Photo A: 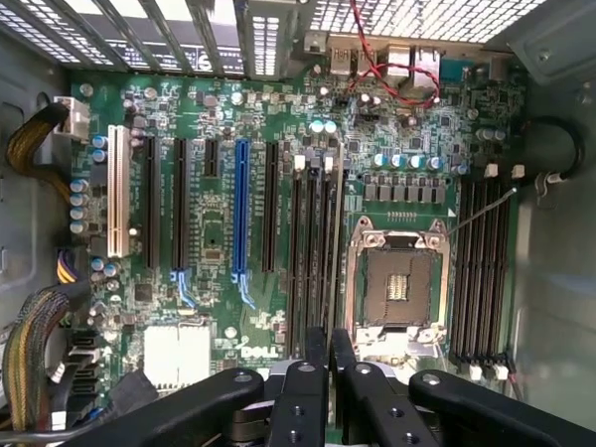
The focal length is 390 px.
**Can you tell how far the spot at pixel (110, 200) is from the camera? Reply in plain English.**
Around 10.0 inches.

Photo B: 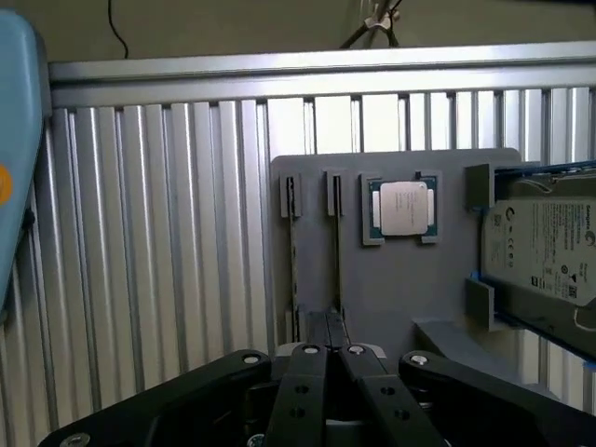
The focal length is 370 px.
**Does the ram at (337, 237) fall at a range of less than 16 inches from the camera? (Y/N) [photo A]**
Y

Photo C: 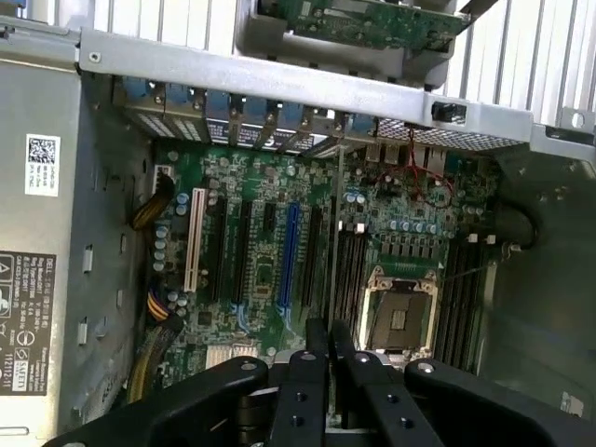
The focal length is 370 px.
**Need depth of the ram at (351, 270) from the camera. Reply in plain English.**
Looks like 13.5 inches.

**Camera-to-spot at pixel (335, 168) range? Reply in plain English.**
Its depth is about 13.2 inches.

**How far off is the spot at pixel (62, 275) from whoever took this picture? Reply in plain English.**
Depth: 6.4 inches.

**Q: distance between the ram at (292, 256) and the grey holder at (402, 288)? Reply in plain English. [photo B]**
Estimated: 3.8 inches.

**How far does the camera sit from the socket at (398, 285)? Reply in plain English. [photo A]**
The socket at (398, 285) sits about 11.4 inches away.

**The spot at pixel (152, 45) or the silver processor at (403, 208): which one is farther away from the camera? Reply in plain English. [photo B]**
It would be the spot at pixel (152, 45).

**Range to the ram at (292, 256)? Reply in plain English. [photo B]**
Estimated at 12.0 inches.

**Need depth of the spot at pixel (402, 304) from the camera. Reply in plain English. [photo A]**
I'd say 11.5 inches.

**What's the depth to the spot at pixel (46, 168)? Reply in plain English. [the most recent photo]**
6.1 inches, roughly.

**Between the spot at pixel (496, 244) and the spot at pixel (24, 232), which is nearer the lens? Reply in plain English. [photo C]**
The spot at pixel (24, 232), I think.

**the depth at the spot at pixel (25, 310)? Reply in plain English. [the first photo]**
The depth is 7.5 inches.

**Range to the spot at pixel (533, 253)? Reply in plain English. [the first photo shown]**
The depth is 11.2 inches.

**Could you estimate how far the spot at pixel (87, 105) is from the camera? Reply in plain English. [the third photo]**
Somewhere near 6.4 inches.

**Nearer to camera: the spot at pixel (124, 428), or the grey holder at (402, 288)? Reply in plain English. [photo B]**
That's the spot at pixel (124, 428).

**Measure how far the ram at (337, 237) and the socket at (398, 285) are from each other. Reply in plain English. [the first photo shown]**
~2.3 inches

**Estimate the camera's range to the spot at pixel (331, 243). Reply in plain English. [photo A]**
I'd estimate 11.1 inches.

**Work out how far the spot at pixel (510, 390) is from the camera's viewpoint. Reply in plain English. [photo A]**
11.6 inches from the camera.

